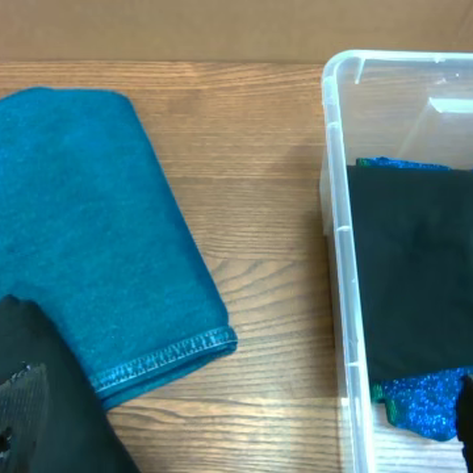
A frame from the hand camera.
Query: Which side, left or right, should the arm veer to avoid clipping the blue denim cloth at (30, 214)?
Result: Right.
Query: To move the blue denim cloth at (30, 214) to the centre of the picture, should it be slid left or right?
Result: Right.
